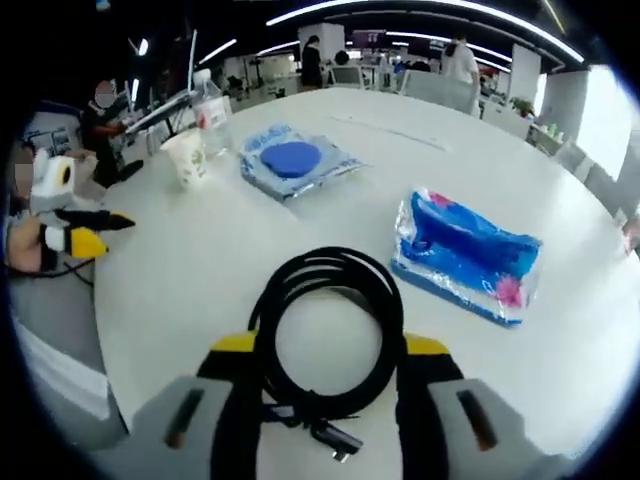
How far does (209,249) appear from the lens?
0.182m

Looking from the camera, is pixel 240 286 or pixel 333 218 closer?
pixel 240 286

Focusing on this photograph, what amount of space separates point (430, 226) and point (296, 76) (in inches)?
170.04

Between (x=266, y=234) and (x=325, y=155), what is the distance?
14.5 cm

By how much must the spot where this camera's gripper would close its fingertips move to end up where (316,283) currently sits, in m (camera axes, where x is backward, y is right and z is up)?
(-0.022, -0.020, 0.026)

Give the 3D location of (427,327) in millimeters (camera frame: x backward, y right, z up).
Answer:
(-125, 68, -58)

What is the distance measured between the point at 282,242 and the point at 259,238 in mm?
24

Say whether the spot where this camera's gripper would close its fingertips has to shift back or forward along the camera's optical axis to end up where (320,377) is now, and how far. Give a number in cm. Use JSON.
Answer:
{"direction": "back", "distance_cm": 1.9}

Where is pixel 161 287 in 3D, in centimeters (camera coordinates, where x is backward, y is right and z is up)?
(-15.2, -16.2, -4.3)

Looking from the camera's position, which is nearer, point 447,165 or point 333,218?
point 333,218

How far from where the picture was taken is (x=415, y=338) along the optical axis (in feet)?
0.310

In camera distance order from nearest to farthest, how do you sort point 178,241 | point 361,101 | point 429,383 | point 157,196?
point 429,383 → point 178,241 → point 157,196 → point 361,101

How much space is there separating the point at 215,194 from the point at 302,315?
0.208m

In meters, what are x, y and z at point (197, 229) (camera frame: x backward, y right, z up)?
(-0.202, -0.148, 0.015)

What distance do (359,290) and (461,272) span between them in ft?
0.279

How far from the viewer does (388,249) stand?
17.2 cm

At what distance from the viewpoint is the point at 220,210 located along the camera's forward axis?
221 millimetres

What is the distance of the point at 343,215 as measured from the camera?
0.665 ft

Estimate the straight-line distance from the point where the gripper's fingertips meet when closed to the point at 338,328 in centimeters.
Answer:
0.6

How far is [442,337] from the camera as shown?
0.118m

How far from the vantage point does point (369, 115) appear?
0.457 metres

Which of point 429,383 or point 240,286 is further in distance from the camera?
point 240,286

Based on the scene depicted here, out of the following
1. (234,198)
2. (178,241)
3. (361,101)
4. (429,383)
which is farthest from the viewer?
(361,101)

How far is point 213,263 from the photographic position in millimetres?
170

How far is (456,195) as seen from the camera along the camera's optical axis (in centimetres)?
22.2

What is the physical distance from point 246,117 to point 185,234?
547mm

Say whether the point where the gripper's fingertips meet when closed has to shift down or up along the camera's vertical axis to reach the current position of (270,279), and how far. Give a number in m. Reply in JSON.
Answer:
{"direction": "up", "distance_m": 0.029}
